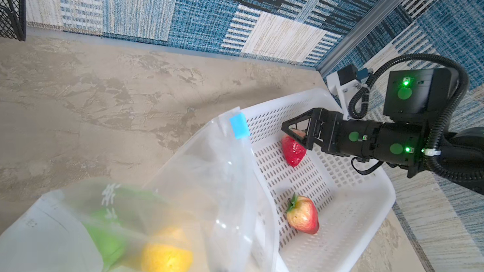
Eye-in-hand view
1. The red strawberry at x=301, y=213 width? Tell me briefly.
Close to 0.057 m.
